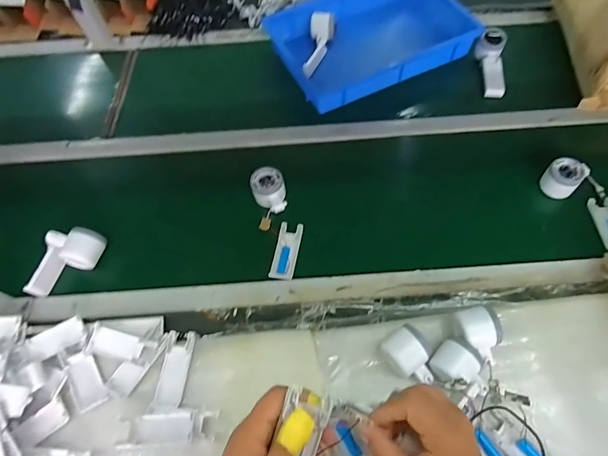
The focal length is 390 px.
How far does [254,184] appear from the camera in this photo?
70.6 cm

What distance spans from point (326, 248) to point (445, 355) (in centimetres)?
39.4

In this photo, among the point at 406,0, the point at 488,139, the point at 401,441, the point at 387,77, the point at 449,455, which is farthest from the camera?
the point at 406,0

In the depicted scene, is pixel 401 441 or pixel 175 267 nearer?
pixel 401 441

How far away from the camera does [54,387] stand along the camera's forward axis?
0.591 m

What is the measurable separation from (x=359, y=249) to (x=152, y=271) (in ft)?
1.388

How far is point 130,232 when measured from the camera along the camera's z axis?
77.5 centimetres

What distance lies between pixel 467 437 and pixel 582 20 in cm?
89.2

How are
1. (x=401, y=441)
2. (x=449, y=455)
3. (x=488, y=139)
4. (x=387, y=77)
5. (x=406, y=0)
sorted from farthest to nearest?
(x=406, y=0) > (x=387, y=77) > (x=488, y=139) > (x=401, y=441) > (x=449, y=455)

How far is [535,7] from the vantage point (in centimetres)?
95.1

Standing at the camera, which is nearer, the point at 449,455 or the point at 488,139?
the point at 449,455

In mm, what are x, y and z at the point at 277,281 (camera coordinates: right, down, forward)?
(-43, 90, 658)

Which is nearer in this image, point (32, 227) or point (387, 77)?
point (32, 227)

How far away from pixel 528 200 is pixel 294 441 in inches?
24.48

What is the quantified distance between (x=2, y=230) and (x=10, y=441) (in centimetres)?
41.7

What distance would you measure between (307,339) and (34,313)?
44.3cm

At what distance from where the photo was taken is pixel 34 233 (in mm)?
766

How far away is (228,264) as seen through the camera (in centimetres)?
81.7

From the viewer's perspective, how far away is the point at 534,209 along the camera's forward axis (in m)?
0.691

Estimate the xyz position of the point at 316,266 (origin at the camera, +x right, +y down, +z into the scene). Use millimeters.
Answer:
(29, 88, 878)

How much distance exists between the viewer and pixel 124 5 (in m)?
1.023

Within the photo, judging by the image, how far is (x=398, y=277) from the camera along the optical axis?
64.3 cm

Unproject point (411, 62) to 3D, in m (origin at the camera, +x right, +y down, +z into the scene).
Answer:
(0.237, -0.365, 0.842)
